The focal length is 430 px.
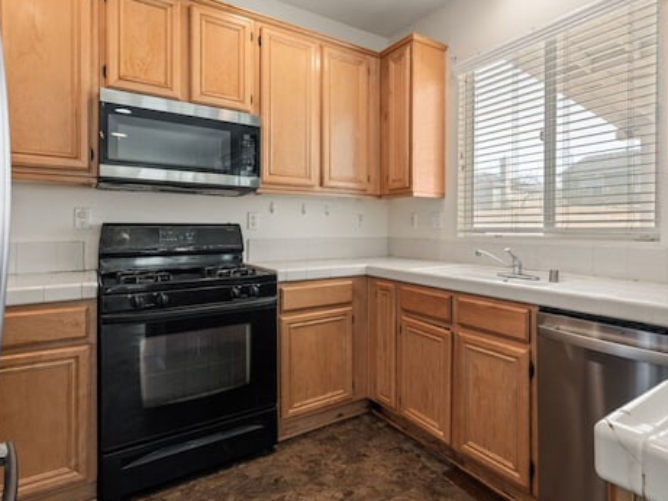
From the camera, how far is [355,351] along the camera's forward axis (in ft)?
8.67

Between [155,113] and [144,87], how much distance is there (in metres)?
0.16

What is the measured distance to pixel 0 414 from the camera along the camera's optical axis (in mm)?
1787

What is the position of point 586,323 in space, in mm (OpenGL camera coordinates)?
(909, -262, -1464)

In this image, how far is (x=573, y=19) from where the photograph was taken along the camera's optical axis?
206 centimetres

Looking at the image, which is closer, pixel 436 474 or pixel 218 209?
pixel 436 474

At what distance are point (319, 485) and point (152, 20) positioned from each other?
8.07 feet

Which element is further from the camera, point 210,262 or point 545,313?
point 210,262

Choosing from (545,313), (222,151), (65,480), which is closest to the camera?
(545,313)

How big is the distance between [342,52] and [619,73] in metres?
1.73

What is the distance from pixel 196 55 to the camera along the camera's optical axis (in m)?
2.37

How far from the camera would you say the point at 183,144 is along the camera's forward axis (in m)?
2.32

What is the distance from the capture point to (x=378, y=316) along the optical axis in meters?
2.59

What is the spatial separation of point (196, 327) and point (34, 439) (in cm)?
70

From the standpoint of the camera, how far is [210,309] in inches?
83.5

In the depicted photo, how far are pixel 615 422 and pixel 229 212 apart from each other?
2586 mm

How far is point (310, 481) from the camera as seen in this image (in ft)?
6.80

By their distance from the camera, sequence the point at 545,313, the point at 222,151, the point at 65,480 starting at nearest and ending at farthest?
the point at 545,313 < the point at 65,480 < the point at 222,151

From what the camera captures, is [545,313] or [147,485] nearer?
[545,313]

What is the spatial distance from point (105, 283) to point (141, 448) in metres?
0.74

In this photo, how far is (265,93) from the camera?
8.55 ft

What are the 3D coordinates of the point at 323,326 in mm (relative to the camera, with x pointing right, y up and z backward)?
(-49, -437, -2520)

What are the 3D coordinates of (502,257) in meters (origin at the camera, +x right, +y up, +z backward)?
(1.02, -0.04, -2.50)
